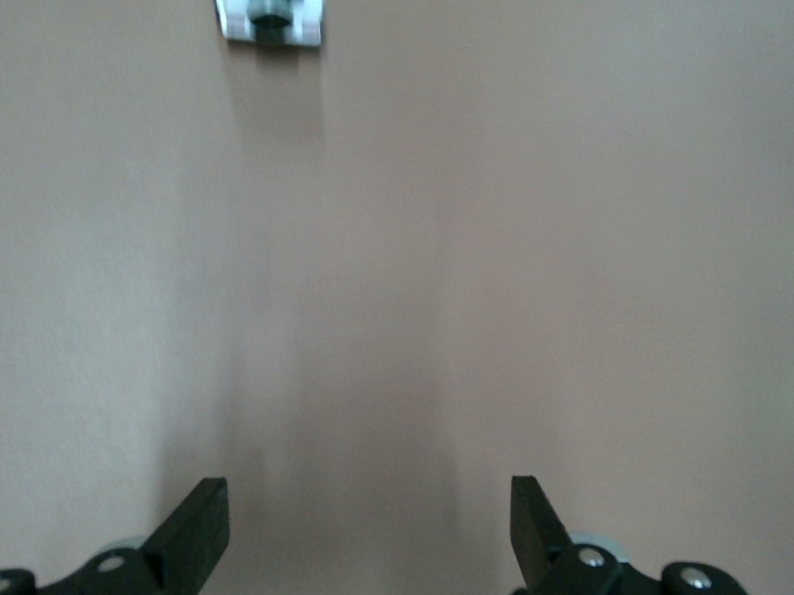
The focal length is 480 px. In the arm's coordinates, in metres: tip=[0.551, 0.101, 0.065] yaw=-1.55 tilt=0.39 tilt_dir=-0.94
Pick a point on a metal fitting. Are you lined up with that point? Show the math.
Metal fitting: pixel (268, 22)
Spot straight below the gripper: (334, 453)
Gap right in the image ≈ -0.035 m
Gap up in the image ≈ 0.215 m
Image right, in the arm's axes = (cos(yaw), sin(yaw)) = (cos(-1.55), sin(-1.55)) = (0.021, -1.000)
Image up, in the arm's axes = (-sin(yaw), cos(yaw)) = (1.000, 0.021)
Move = gap right · image right + gap up · image up = -0.035 · (0.021, -1.000) + 0.215 · (1.000, 0.021) = (0.214, 0.040) m
New position = tip + move = (0.551, 0.101) + (0.214, 0.040) = (0.765, 0.141) m
Distance to move = √(0.214² + 0.040²) = 0.218 m
Lined up (within 0.02 m)? 0.218 ≥ 0.02, so no
